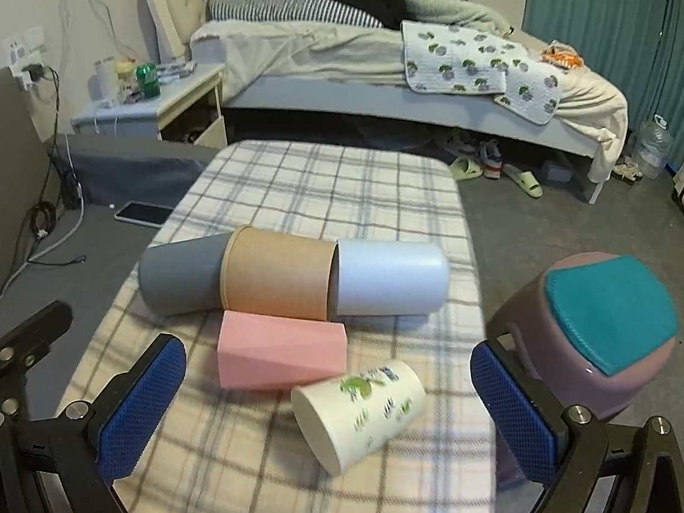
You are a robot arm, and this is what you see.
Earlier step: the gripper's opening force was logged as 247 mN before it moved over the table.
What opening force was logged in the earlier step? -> 247 mN
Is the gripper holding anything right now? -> No, the gripper's jaws are open and holding nothing.
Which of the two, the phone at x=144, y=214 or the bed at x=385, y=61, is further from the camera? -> bed
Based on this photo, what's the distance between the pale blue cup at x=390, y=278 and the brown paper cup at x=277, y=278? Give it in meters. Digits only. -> 0.095
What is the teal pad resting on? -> The teal pad is on top of the pinkish stool.
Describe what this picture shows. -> An open gripper with blue pads faces several cups lying on their sides on a plaid cloth, in a room with a bed, a small bedside cabinet and a stool.
